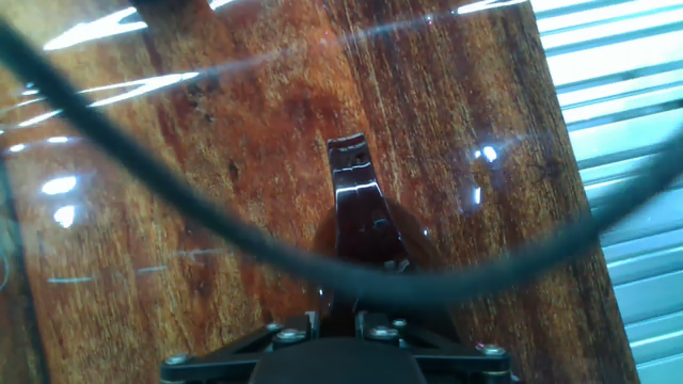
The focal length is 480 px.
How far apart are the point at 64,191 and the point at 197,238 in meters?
0.13

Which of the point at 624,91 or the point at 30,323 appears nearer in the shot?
the point at 30,323

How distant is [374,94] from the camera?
0.48 metres

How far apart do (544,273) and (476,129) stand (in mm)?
157

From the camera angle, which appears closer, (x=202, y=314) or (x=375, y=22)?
(x=202, y=314)

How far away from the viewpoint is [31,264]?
45.6 cm

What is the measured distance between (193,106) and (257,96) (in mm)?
63

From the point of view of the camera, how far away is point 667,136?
0.49 m

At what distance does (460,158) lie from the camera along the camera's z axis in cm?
48.2

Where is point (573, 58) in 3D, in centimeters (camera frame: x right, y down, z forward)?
(23.4, -13.3, 49.6)

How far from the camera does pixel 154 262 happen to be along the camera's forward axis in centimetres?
46.1

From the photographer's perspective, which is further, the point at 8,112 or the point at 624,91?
the point at 624,91

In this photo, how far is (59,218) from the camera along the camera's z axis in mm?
461

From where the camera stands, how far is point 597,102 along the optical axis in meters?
0.49

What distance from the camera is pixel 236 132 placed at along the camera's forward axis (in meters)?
0.47

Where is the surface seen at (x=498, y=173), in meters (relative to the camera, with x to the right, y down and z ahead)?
(0.154, -0.014, 0.482)

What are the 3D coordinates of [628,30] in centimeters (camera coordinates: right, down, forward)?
(29.4, -16.3, 50.1)

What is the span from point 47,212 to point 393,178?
33.3 centimetres

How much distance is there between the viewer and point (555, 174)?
1.591 ft

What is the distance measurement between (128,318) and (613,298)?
0.47 metres

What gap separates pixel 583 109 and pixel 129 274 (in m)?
0.48
